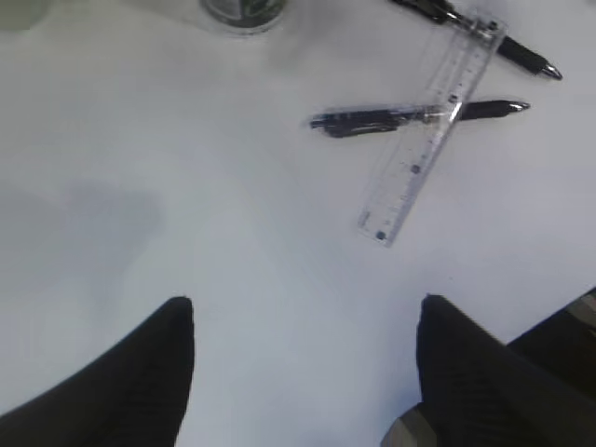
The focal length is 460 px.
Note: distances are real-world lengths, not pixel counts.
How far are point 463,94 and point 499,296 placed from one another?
143 millimetres

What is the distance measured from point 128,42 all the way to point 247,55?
0.08m

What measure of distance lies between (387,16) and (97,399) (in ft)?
0.96

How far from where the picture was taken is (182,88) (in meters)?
0.30

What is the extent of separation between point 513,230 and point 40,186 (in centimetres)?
31.8

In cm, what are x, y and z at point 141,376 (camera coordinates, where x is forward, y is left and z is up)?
(8.5, 2.9, -3.1)

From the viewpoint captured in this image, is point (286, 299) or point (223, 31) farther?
point (286, 299)

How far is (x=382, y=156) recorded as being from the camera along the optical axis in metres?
0.31

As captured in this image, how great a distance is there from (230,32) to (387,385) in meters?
0.26

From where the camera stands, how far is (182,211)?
0.30m

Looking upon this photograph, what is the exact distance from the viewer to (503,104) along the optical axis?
0.31 metres

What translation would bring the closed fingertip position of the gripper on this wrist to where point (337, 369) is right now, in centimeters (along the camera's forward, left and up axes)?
(20.0, -2.5, -8.0)

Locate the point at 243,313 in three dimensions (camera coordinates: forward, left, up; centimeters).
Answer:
(31.2, 3.7, -7.2)

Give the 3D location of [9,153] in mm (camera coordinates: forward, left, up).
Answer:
(294, 183, 35)

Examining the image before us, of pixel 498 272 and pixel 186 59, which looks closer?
pixel 186 59

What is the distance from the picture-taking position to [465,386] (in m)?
0.09

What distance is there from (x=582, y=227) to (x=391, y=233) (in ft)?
0.45

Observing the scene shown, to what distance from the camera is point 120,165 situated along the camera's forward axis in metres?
0.30

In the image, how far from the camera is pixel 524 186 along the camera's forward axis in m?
0.32

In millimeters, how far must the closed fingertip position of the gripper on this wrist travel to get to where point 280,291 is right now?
195

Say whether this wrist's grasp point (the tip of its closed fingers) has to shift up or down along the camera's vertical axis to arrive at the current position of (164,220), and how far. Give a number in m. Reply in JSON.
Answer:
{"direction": "up", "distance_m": 0.024}

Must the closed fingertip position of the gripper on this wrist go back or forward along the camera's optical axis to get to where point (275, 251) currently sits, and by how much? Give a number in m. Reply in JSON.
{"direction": "forward", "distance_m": 0.191}

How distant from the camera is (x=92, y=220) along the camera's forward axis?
0.30 metres

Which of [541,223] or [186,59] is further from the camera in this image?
[541,223]

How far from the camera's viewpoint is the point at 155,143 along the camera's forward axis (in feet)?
0.98
